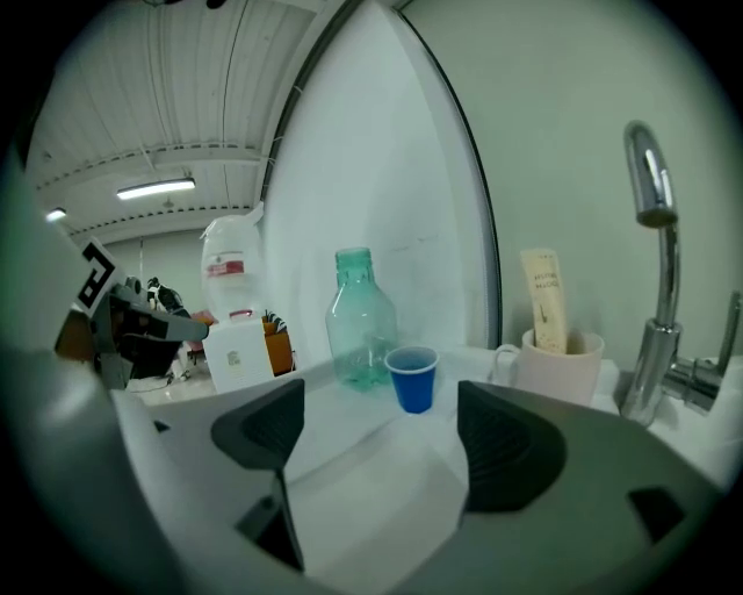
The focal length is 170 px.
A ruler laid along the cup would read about ten centimetres.
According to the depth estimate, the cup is twenty centimetres from the camera.
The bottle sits twenty-eight centimetres from the camera.
